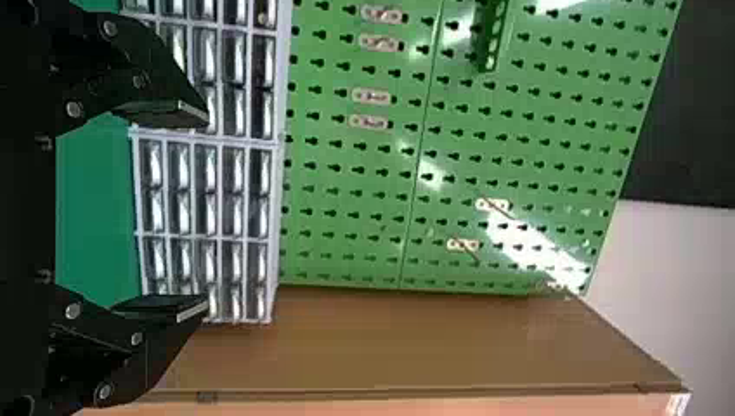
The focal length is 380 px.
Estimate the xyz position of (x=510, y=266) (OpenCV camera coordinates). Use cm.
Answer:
(34.7, 13.4, 91.7)

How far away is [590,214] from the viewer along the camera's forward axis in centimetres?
89.2

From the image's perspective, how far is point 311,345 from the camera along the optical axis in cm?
71.3

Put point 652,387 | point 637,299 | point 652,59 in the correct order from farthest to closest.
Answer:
point 637,299 > point 652,59 > point 652,387

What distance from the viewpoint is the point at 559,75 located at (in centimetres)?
76.9

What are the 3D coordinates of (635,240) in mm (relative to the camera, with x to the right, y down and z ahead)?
(1159, 125, 1615)

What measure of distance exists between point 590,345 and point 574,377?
0.135 meters

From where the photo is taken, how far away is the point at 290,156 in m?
0.765

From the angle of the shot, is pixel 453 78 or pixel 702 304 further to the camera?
pixel 702 304

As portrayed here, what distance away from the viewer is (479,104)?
0.770 meters

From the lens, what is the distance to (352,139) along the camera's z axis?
76.7 cm

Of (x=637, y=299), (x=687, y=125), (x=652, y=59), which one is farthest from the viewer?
(x=637, y=299)

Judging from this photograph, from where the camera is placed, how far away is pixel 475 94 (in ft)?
2.501

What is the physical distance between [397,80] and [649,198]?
1368 mm

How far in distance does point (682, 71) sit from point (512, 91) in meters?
1.015

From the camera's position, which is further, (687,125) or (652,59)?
(687,125)

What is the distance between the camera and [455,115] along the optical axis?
773 millimetres

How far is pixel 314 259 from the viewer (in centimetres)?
85.1

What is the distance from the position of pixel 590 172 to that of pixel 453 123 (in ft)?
1.161

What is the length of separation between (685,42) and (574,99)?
89.2cm

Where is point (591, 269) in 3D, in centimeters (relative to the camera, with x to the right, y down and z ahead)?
(56.7, 14.8, 94.7)

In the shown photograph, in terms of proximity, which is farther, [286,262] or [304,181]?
[286,262]

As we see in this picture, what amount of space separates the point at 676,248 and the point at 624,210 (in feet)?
1.153
